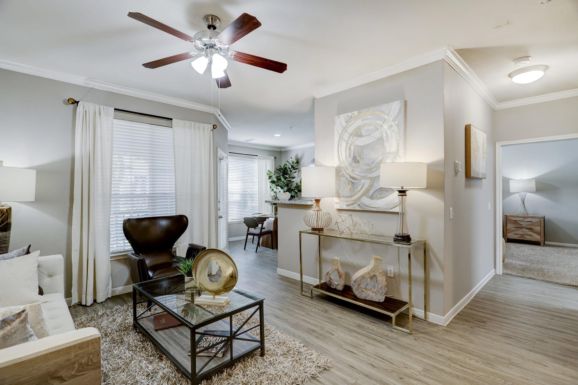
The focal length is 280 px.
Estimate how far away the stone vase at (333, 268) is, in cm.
317.8
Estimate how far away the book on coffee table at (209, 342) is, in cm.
219.1
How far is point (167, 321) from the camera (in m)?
2.533
